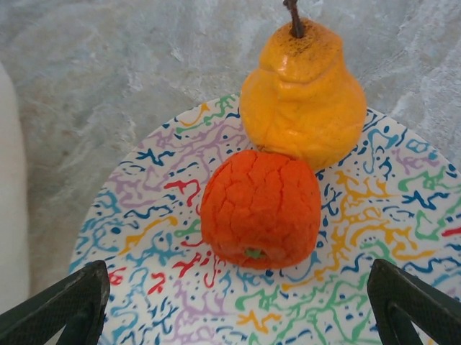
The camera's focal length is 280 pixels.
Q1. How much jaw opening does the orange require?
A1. Roughly 55mm.

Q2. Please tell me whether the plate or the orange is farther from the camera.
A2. The plate.

